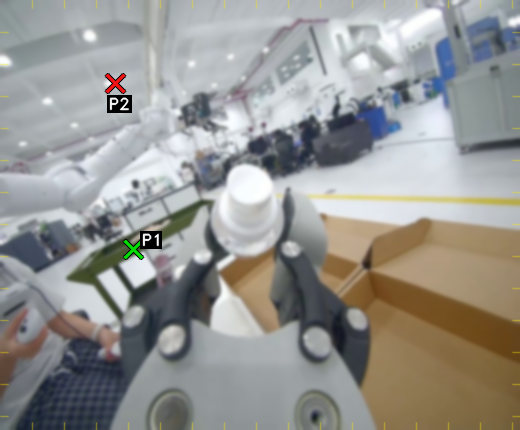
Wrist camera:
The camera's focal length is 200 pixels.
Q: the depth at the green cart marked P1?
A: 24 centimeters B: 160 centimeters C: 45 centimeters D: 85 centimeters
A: D: 85 centimeters
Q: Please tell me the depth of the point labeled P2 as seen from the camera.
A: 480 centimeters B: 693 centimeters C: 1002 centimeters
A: A: 480 centimeters
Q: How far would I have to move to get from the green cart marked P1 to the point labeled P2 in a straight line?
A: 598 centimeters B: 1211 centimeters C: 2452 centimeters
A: A: 598 centimeters
